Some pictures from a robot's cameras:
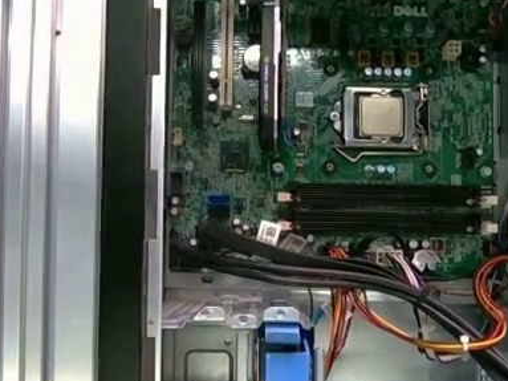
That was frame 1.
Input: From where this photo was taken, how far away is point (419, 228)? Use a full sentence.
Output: Point (419, 228) appears at a camera distance of 38.6 centimetres.
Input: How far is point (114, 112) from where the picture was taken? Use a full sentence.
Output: The distance from the camera to point (114, 112) is 24.0 centimetres.
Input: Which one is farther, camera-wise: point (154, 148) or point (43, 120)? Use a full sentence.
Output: Of the pair point (154, 148) and point (43, 120), the one farther out is point (43, 120).
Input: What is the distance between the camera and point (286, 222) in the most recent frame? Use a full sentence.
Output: The range from the camera to point (286, 222) in the most recent frame is 37.3 centimetres.
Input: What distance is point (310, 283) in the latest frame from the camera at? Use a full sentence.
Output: The camera is separated from point (310, 283) in the latest frame by 31.5 centimetres.
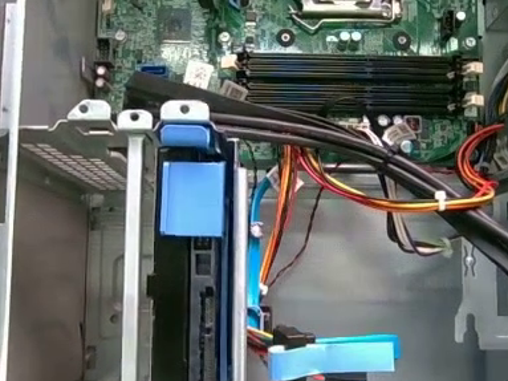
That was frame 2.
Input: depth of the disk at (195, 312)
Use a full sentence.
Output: From where the picture was taken, the disk at (195, 312) is about 18.3 centimetres away.
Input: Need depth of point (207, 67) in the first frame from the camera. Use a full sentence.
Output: Point (207, 67) in the first frame is at a depth of 40.3 centimetres.
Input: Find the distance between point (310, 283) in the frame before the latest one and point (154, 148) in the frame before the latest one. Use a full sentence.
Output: The actual distance between point (310, 283) in the frame before the latest one and point (154, 148) in the frame before the latest one is close to 13.1 centimetres.
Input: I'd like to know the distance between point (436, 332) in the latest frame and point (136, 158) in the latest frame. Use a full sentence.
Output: The distance separating point (436, 332) in the latest frame and point (136, 158) in the latest frame is roughly 23.5 centimetres.
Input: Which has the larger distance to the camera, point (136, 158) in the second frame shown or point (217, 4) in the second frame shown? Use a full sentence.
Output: Comparing how far point (136, 158) in the second frame shown and point (217, 4) in the second frame shown are from the camera, the farther is point (217, 4) in the second frame shown.
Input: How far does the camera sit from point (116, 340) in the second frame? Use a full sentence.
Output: The depth of point (116, 340) in the second frame is 32.6 centimetres.
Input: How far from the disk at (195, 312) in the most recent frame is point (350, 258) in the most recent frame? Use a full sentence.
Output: The distance separating point (350, 258) in the most recent frame and the disk at (195, 312) in the most recent frame is roughly 17.5 centimetres.
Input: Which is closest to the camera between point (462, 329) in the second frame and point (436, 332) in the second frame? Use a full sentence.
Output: Comparing how far point (462, 329) in the second frame and point (436, 332) in the second frame are from the camera, the nearer is point (462, 329) in the second frame.
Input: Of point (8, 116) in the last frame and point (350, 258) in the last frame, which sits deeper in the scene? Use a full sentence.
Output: Between point (8, 116) in the last frame and point (350, 258) in the last frame, the one lying at greater depth is point (350, 258) in the last frame.
